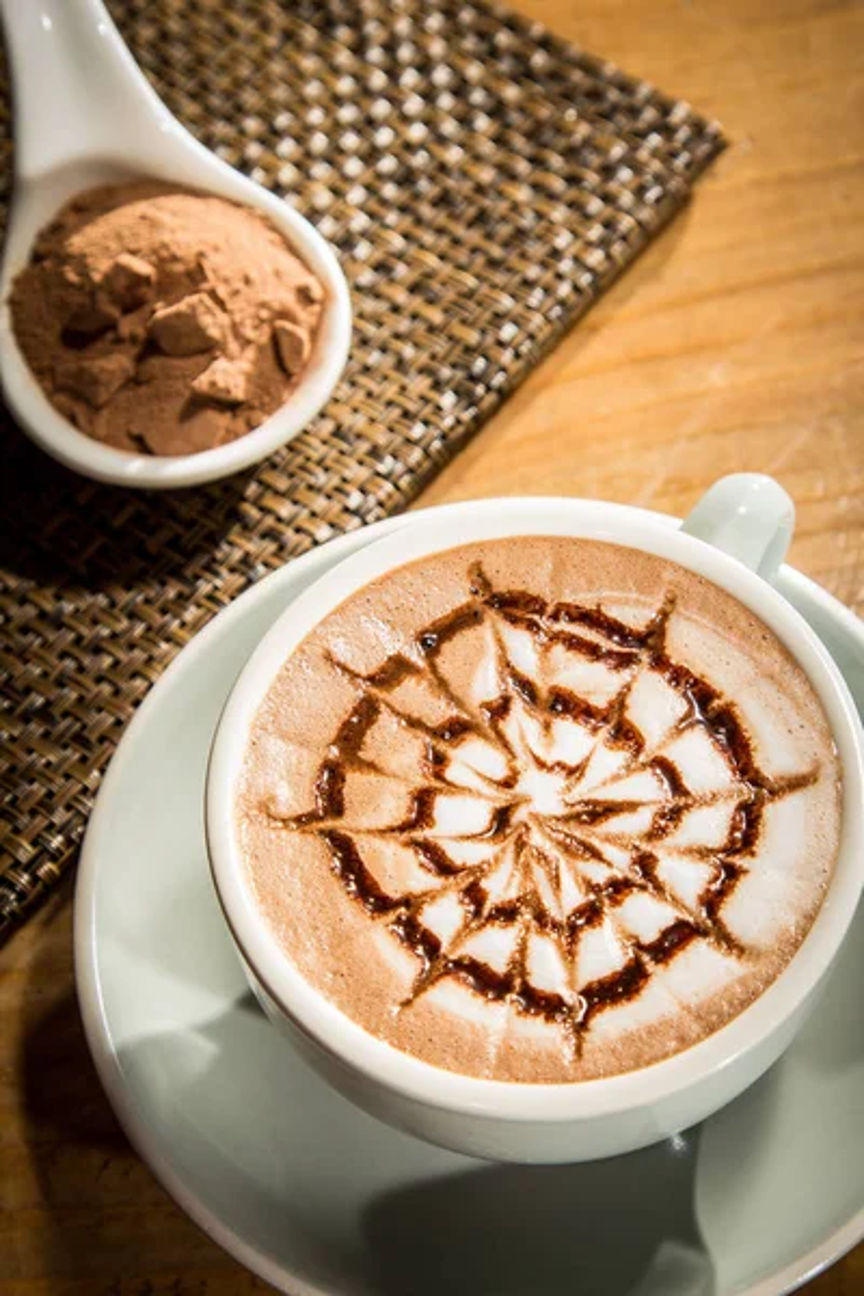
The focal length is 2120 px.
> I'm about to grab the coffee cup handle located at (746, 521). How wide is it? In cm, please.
1.4cm
